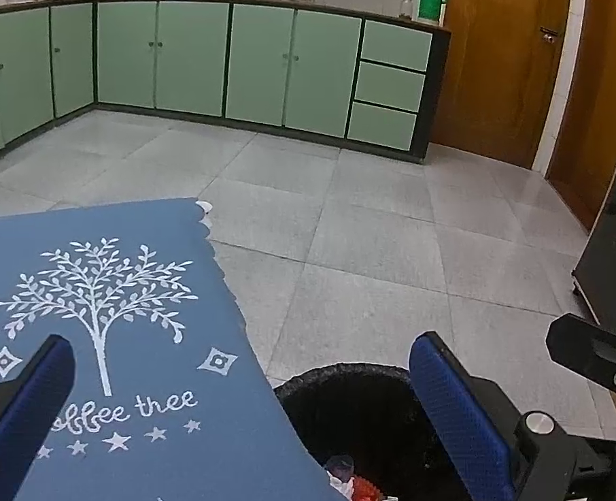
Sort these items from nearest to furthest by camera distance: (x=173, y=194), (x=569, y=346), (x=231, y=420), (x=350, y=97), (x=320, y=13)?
(x=569, y=346)
(x=231, y=420)
(x=173, y=194)
(x=320, y=13)
(x=350, y=97)

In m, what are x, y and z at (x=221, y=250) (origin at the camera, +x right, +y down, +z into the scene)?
(-0.279, 0.002, 1.340)

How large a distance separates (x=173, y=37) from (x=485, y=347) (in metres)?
2.210

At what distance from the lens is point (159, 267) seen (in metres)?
0.426

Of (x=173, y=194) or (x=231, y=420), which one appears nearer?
(x=231, y=420)

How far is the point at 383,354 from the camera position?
42.40 inches

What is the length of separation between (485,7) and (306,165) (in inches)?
64.57

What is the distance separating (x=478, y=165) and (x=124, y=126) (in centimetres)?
221.9

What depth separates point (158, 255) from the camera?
44.0 cm

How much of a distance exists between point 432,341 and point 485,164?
107.94 inches

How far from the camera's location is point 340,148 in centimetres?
230.7

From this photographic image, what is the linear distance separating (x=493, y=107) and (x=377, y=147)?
100.0cm

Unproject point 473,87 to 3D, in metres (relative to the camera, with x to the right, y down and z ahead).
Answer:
(1.141, -1.045, 2.481)

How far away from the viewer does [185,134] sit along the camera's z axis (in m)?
2.188

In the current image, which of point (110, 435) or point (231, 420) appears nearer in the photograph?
point (110, 435)

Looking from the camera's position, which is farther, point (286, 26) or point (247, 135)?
point (247, 135)

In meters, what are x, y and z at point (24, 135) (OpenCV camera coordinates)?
(-1.514, -0.610, 1.807)

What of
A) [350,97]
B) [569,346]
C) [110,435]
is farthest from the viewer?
[350,97]

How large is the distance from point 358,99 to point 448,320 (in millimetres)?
1387

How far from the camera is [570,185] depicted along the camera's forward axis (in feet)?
7.940

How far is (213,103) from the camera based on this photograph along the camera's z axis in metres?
2.287

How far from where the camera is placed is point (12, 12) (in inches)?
55.18

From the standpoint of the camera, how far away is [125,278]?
403 mm
